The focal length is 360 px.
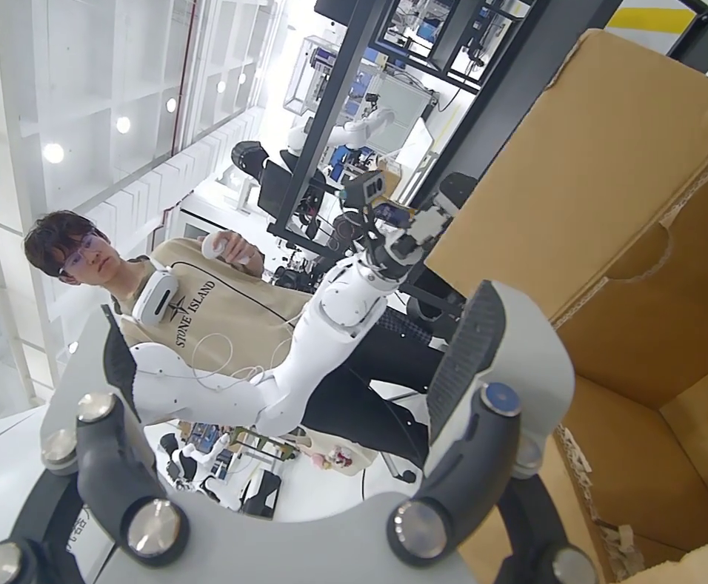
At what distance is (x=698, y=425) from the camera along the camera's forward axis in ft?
1.06

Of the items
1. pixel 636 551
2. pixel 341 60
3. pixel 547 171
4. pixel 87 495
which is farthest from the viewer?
pixel 341 60

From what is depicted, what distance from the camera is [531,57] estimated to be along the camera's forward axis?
2.121 feet

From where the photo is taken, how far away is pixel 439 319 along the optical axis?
4.981 ft

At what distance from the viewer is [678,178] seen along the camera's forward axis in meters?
0.26

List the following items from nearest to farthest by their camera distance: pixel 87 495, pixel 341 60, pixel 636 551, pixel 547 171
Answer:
pixel 87 495 < pixel 636 551 < pixel 547 171 < pixel 341 60

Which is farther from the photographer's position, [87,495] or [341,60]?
[341,60]

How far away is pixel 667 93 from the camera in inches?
9.33

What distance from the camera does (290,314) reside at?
3.082 ft

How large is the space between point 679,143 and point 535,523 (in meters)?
0.29

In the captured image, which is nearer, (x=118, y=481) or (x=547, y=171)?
(x=118, y=481)

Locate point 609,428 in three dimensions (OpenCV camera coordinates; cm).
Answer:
(19.6, 10.7, 30.0)

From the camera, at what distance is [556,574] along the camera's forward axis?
71 millimetres

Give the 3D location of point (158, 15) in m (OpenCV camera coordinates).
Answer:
(-2.287, -3.259, 3.672)

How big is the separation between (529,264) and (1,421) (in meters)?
0.59

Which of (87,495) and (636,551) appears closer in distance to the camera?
(87,495)

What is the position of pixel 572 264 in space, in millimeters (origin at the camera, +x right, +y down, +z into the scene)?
(177, -21, 310)

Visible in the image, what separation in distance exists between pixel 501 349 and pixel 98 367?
0.316ft

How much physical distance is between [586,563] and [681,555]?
10.11 inches

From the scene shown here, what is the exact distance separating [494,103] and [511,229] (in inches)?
21.32

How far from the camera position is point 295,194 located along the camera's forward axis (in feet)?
2.42

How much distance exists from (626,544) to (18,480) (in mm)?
487

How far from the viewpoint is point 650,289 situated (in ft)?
0.98
